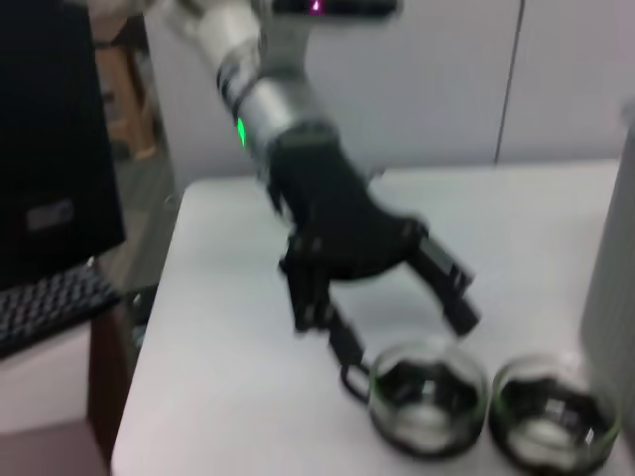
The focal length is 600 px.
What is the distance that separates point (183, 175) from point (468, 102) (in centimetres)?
35.1

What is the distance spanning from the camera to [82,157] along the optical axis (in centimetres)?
68.3

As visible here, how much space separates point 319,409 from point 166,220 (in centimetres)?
158.6

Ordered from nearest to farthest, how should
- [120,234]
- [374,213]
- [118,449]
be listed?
[374,213] < [118,449] < [120,234]

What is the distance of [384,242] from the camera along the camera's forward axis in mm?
339

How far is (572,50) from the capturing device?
657mm

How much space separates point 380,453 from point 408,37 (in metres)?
0.44

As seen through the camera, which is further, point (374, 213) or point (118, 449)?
point (118, 449)

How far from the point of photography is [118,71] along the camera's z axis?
85.43 inches

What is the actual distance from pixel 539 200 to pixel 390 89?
20.4cm

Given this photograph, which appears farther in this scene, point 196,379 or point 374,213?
point 196,379

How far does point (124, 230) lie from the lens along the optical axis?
794mm

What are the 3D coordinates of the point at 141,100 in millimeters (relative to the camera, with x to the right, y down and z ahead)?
(-687, -533, 2285)

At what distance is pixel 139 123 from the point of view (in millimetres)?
2292

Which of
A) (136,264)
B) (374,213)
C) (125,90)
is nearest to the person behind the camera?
(374,213)

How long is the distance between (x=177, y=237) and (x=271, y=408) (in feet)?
0.78

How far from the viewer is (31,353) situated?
29.43 inches

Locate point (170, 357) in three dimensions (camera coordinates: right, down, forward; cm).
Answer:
(-11.7, 8.9, 46.2)

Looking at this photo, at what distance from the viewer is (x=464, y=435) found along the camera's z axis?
1.205 ft

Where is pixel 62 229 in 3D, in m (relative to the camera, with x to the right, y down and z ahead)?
(-0.307, -0.014, 0.712)

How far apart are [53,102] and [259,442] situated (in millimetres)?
428

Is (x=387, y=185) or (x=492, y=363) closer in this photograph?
(x=492, y=363)

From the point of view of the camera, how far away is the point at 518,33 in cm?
64.4
